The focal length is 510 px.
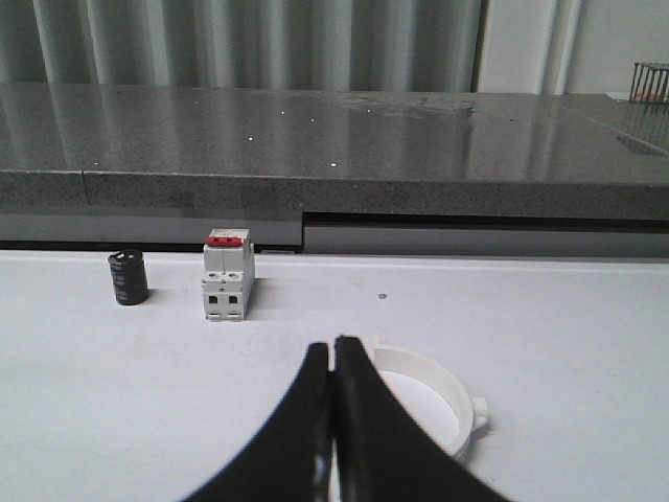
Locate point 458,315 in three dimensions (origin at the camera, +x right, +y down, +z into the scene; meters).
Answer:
(0.121, 0.072, 0.489)

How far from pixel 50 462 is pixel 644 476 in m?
0.37

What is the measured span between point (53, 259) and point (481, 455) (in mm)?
487

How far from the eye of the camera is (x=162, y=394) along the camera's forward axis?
38.5cm

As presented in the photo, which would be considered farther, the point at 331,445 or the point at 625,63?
the point at 625,63

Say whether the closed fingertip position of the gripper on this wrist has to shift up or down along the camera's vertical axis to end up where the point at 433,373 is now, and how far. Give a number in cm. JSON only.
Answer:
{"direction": "down", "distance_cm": 7.0}

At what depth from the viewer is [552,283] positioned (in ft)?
1.79

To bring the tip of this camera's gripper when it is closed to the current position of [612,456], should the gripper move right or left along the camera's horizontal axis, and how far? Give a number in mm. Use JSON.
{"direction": "right", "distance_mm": 180}

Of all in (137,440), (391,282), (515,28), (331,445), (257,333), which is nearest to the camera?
(331,445)

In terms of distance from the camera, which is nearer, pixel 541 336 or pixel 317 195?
pixel 541 336

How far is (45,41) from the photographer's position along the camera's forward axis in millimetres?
1128

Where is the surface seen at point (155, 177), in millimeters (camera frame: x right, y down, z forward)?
(-186, -65, 548)

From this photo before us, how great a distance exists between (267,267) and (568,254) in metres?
0.35

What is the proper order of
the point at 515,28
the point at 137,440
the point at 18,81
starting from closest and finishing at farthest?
the point at 137,440, the point at 515,28, the point at 18,81

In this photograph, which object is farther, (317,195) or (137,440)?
(317,195)

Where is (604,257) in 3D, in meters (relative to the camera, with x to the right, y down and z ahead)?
(0.318, 0.022, 0.603)

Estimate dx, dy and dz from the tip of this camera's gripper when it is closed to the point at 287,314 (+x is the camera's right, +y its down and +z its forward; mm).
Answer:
(-44, 39, 368)

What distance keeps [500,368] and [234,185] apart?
319 millimetres

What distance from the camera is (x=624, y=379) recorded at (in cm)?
40.9

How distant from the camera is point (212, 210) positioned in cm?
58.6

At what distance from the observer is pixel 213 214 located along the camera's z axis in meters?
0.59

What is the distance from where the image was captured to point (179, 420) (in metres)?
0.36

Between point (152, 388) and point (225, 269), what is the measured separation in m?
0.12

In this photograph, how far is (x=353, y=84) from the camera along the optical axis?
118.4cm

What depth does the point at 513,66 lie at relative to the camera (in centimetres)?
106.5

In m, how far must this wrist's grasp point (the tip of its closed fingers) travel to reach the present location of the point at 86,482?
0.27

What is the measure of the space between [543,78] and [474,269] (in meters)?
0.68
